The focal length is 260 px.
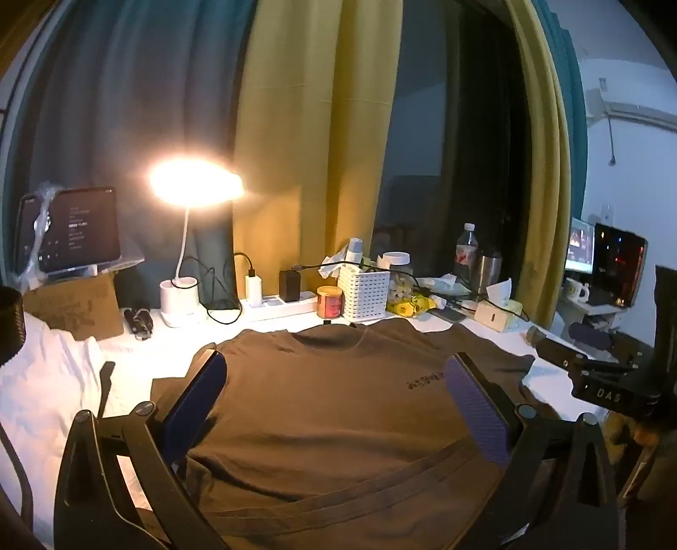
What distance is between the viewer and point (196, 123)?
38.2 centimetres

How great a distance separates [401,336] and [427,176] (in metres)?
0.822

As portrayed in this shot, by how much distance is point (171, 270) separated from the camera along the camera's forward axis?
0.488 m

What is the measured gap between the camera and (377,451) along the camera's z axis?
248 mm

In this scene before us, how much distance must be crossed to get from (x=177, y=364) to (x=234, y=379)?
10.9 cm

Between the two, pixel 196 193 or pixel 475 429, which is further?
pixel 196 193

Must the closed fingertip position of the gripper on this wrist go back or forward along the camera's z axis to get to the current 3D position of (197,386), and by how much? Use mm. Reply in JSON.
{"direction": "back", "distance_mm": 57}

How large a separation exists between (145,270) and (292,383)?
406 mm

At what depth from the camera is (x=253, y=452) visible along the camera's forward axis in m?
0.226

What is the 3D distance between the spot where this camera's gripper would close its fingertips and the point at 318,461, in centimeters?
19.0

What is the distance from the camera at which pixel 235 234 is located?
1.728 ft

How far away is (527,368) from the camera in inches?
14.08

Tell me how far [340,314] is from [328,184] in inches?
12.22

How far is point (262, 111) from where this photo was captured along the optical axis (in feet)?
1.406

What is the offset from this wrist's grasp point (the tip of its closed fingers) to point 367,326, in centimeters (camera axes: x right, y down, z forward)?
(6.1, 6.0, 38.9)

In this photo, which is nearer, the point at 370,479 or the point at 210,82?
the point at 370,479

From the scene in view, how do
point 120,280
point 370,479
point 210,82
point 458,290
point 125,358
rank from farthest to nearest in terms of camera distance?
point 458,290, point 120,280, point 210,82, point 125,358, point 370,479

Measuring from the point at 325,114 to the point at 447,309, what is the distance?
57.2 cm

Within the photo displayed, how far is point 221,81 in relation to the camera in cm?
37.8

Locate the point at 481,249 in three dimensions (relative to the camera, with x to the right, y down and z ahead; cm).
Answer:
(41.6, -8.7, 66.3)

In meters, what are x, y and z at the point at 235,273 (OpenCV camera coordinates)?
(-0.234, -0.013, 0.564)

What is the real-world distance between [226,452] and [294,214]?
462 millimetres

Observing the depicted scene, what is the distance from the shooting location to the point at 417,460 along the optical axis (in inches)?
9.08

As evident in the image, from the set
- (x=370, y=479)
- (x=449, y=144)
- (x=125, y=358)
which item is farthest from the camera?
(x=449, y=144)

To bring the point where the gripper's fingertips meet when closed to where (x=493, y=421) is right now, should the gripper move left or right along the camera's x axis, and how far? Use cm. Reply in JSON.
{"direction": "right", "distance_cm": 4.8}

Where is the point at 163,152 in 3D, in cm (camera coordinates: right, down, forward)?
(-33.4, -24.5, 37.1)
